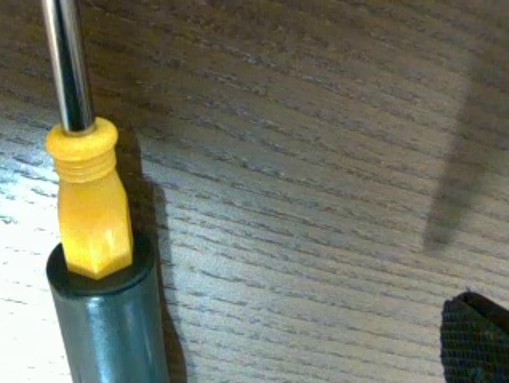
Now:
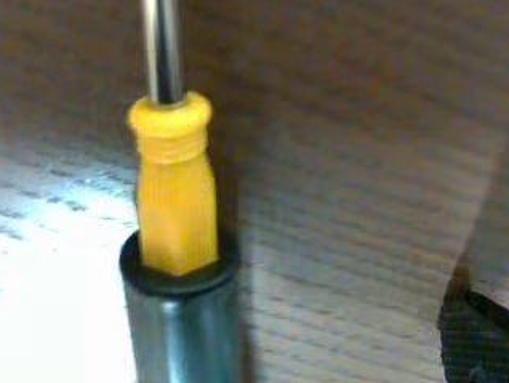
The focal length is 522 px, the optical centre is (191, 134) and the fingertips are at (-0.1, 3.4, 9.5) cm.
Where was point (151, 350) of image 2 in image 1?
[79, 345]
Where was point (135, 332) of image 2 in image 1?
[63, 330]
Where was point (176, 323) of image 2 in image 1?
[99, 320]
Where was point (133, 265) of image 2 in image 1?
[58, 272]
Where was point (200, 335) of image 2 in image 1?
[123, 329]
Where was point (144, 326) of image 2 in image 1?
[71, 324]
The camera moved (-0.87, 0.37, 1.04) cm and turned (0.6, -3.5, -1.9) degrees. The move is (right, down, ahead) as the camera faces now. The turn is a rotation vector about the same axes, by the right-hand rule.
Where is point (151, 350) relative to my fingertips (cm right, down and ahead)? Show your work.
Same point in image 1: (79, 345)
Lens distortion: small
Corrected for the turn = (79, 345) rotated by (-0.6, 3.5, 1.9) degrees = (105, 346)
Parallax in x = 105 - 151 = -46 px
Pixels from centre = 105 - 191 = -86 px
Depth = (focal length * move right - pixels from centre * move ahead) / parallax = (522 * (-0.87) - (-86) * 1.04) / (-46) = (-454.14 - (-89.44)) / (-46) = -364.7 / (-46) = 7.9 cm
Right of the camera = (x - centre x) * depth / focal length = (151 - 191) * 7.9 / 522 = -0.6 cm
Down from the camera = (y - centre y) * depth / focal length = (350 - 134) * 7.9 / 522 = 3.3 cm
From the fingertips = (right, down, depth) - fingertips = (-0.6, 3.3, 7.9) - (-0.1, 3.4, 9.5) = (-0.5, -0.1, -1.6) cm
Is that point where the fingertips would close? yes
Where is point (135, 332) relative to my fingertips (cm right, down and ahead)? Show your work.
Same point in image 1: (63, 330)
Lens distortion: small
Corrected for the turn = (63, 330) rotated by (-0.6, 3.5, 1.9) degrees = (89, 330)
Parallax in x = 89 - 135 = -46 px
Pixels from centre = 89 - 191 = -102 px
Depth = (focal length * move right - pixels from centre * move ahead) / parallax = (522 * (-0.87) - (-102) * 1.04) / (-46) = (-454.14 - (-106.08)) / (-46) = -348.06 / (-46) = 7.6 cm
Right of the camera = (x - centre x) * depth / focal length = (135 - 191) * 7.6 / 522 = -0.8 cm
Down from the camera = (y - centre y) * depth / focal length = (332 - 134) * 7.6 / 522 = 2.9 cm
From the fingertips = (right, down, depth) - fingertips = (-0.8, 2.9, 7.6) - (-0.1, 3.4, 9.5) = (-0.7, -0.5, -1.9) cm
Is that point where the fingertips would close? maybe
